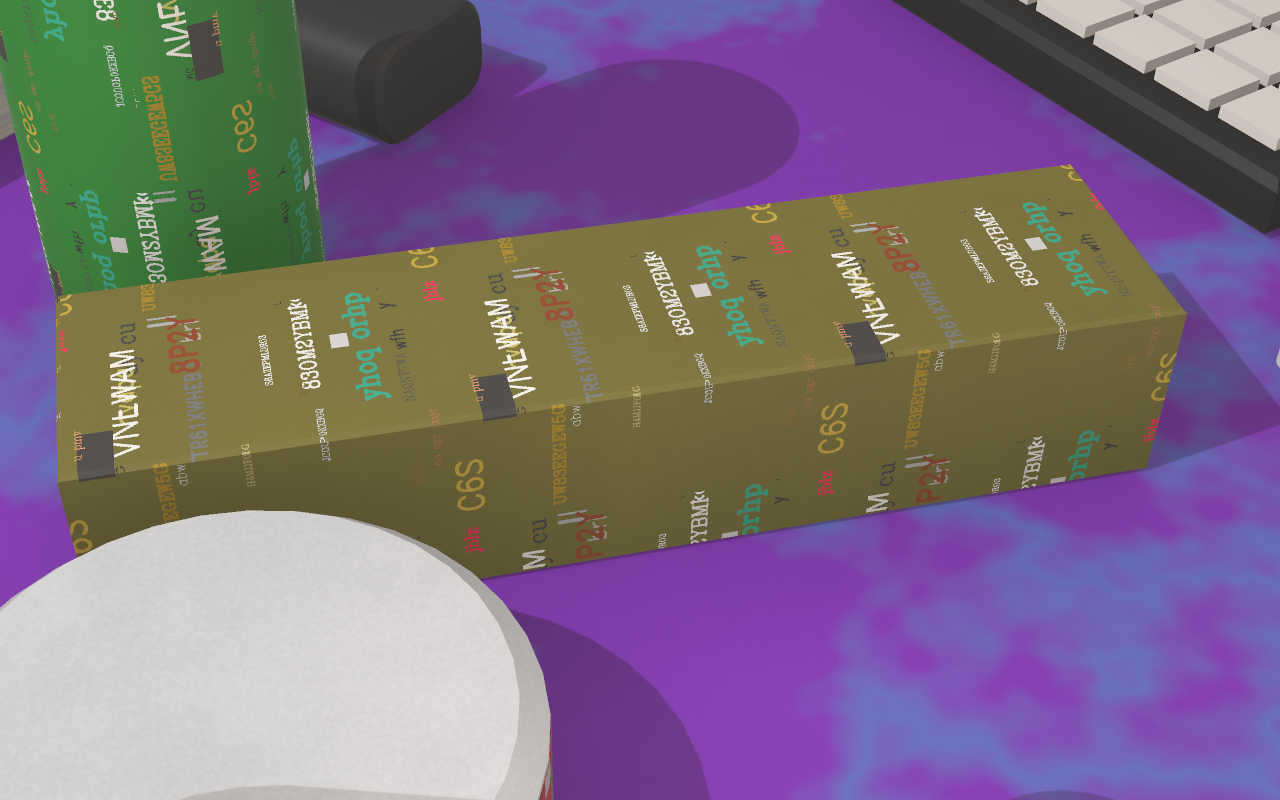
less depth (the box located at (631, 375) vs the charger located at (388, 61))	box
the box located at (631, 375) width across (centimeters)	5.8
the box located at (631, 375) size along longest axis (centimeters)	18.3
